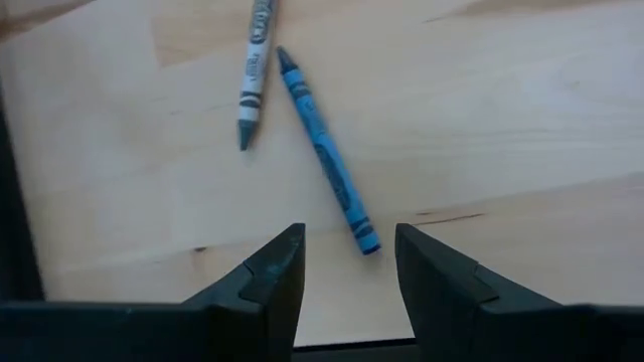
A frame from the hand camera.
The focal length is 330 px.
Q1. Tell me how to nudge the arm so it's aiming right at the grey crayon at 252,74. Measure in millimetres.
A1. left: 41 mm, then up: 52 mm

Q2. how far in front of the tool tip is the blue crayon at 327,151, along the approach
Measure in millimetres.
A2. approximately 32 mm

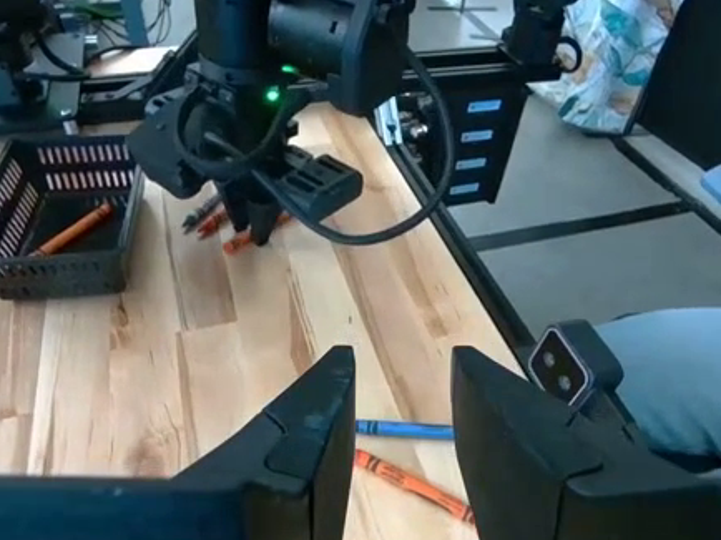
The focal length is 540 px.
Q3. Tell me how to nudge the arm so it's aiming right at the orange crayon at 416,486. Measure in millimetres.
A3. right: 22 mm, then down: 161 mm

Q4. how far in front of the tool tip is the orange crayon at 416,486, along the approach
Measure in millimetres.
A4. approximately 153 mm

